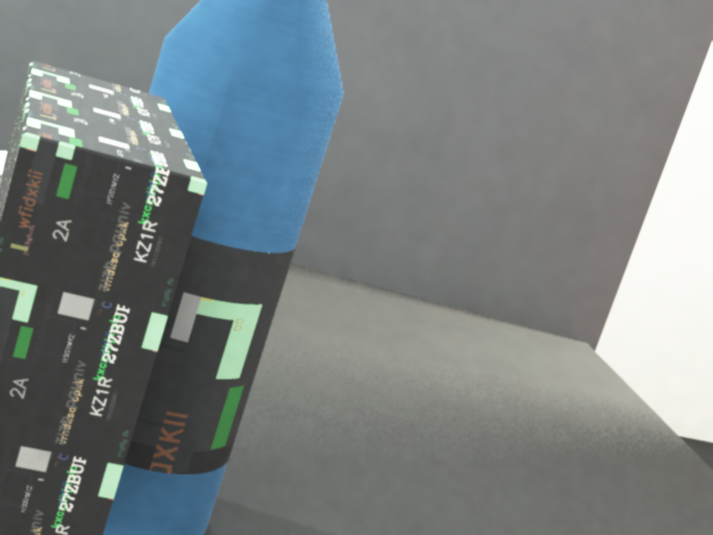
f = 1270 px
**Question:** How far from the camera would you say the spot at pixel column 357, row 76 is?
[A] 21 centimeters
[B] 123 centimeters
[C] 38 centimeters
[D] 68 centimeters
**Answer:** B

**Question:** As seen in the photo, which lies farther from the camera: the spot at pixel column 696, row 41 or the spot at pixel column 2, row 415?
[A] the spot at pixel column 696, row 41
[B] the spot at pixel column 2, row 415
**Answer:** A

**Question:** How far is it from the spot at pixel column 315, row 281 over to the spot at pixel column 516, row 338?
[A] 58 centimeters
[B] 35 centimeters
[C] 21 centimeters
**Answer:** C

